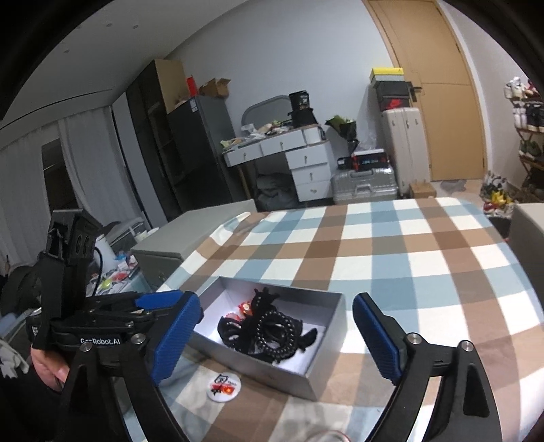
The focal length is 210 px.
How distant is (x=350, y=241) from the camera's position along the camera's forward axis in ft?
1.304

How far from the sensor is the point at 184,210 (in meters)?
2.503

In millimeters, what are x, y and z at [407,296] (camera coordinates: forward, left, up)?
(229, -171, -79)

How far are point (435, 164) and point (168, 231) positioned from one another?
228.3cm

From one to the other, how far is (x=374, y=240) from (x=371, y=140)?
1.476m

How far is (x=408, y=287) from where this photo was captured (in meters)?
0.242

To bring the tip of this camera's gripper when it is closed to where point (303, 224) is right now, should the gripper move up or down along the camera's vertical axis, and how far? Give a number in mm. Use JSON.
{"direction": "up", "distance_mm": 66}

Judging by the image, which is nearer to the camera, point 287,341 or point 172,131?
point 287,341

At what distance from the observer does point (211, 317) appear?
0.900 feet

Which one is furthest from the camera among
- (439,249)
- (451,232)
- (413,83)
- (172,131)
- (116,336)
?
(172,131)

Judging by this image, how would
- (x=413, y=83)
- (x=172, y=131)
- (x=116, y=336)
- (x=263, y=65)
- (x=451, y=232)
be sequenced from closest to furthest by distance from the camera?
1. (x=116, y=336)
2. (x=451, y=232)
3. (x=413, y=83)
4. (x=263, y=65)
5. (x=172, y=131)

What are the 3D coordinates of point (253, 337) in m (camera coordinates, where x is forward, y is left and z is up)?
(0.213, 0.027, -0.112)

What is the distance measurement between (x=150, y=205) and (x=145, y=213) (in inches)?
8.52

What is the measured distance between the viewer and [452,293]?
0.644ft

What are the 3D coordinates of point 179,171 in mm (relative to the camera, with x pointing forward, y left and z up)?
(2262, 1194, 782)

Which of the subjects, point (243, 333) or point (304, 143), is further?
point (304, 143)

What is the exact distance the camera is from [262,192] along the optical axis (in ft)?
6.736

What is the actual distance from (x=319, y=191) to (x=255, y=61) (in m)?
1.621

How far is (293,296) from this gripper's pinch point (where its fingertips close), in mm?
110

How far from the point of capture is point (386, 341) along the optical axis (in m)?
0.070

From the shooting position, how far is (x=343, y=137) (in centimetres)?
170.5

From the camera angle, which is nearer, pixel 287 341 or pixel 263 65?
pixel 287 341

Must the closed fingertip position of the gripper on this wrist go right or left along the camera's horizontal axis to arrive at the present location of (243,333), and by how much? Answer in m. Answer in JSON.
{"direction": "left", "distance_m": 0.039}

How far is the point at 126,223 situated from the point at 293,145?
1.674m

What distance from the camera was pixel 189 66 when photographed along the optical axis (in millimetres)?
1877

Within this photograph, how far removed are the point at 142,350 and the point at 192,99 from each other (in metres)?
2.249

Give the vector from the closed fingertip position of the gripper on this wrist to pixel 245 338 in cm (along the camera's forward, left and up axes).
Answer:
(8.6, 3.7, -7.9)
